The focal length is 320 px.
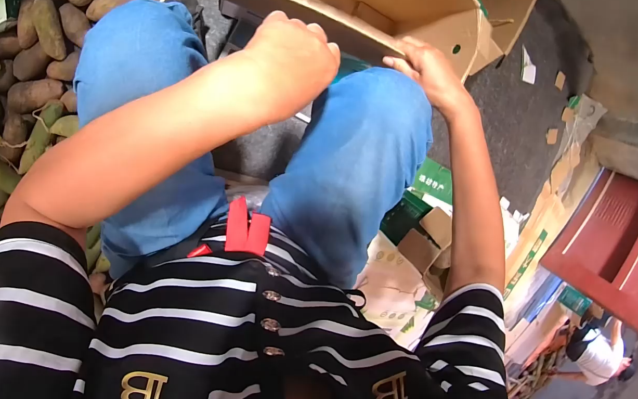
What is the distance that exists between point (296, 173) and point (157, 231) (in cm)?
19.0

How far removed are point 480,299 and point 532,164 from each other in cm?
105.0

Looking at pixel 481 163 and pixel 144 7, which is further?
pixel 481 163

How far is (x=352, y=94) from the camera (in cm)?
33.6

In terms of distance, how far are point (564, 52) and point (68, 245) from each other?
4.844 ft

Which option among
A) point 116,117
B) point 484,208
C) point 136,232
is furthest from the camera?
point 484,208

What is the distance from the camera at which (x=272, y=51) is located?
0.667 feet

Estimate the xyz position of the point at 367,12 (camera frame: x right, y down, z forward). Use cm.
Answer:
(10.6, -37.7, 56.9)

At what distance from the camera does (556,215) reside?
1.304m

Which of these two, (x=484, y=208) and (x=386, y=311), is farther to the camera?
(x=386, y=311)

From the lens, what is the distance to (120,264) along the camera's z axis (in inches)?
13.89

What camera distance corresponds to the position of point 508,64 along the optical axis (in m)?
0.849

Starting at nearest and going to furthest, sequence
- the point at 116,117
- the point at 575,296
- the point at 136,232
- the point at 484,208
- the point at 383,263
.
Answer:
the point at 116,117, the point at 136,232, the point at 484,208, the point at 383,263, the point at 575,296

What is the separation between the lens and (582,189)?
4.526 ft

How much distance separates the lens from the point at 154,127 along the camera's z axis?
0.601 feet

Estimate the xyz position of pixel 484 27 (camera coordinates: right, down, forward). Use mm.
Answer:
(268, -254, 399)

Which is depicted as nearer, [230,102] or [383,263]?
[230,102]

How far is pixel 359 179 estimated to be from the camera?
1.136ft

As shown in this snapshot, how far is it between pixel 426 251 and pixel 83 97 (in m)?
0.675

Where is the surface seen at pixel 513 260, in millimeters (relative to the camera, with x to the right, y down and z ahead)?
(876, 305, 1236)

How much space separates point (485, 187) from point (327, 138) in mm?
200

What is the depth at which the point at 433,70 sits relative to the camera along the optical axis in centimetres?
35.0

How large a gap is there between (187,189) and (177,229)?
54 millimetres
